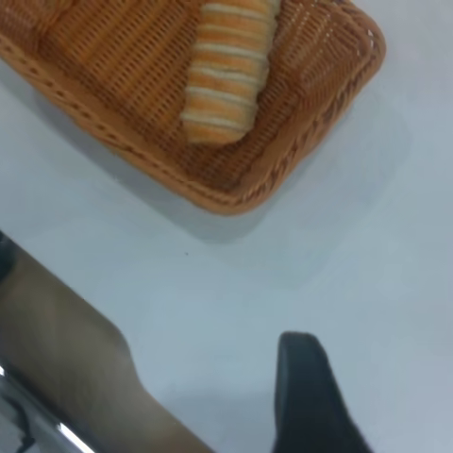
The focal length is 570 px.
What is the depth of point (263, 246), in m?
0.48
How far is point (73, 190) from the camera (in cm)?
49.6
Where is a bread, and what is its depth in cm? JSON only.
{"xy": [235, 35], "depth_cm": 44.4}
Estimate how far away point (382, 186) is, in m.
0.50
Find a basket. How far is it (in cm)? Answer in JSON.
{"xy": [109, 60], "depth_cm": 51.3}
